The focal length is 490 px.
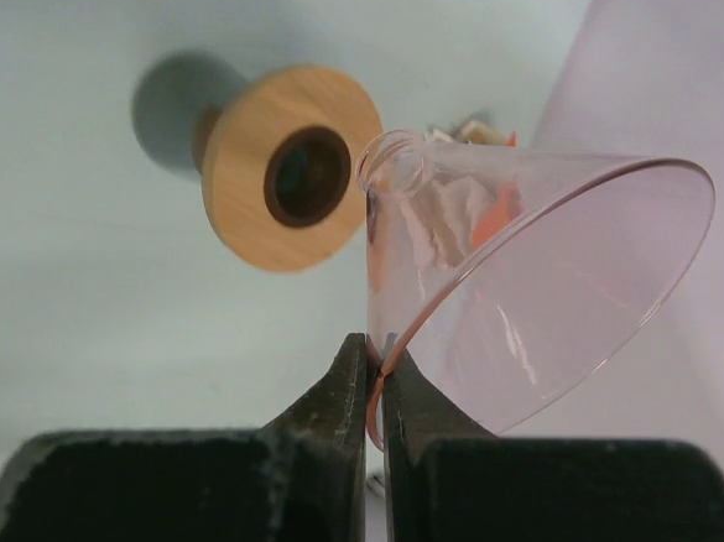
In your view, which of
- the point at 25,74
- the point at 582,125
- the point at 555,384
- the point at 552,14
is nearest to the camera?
the point at 555,384

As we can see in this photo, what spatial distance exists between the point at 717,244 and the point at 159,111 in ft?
2.04

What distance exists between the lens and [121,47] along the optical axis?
31.8cm

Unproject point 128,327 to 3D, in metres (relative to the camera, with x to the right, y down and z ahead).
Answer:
(-0.195, 0.047, 0.407)

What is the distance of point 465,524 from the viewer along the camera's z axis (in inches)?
1.16

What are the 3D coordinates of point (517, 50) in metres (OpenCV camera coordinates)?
(0.196, -0.277, 0.603)

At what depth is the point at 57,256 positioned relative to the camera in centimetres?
34.7

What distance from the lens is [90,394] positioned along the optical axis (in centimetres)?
41.1

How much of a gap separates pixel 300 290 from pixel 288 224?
0.25 metres

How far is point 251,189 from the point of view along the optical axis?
25.8cm

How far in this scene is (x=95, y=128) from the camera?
1.077 feet

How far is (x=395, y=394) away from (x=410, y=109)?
47.3 cm

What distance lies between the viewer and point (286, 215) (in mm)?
282

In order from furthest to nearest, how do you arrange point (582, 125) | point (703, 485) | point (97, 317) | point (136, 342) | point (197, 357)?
1. point (582, 125)
2. point (197, 357)
3. point (136, 342)
4. point (97, 317)
5. point (703, 485)

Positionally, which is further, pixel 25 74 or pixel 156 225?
pixel 156 225

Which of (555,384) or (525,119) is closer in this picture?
(555,384)

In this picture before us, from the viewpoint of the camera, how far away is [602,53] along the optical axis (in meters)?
0.67

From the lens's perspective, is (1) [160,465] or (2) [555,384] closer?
(1) [160,465]

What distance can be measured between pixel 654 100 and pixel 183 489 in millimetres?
748

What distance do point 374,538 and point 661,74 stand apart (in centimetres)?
82.7

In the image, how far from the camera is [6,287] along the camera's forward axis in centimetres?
33.4

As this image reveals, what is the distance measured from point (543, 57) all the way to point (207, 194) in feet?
1.89

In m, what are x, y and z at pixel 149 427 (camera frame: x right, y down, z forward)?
(-0.205, 0.151, 0.468)
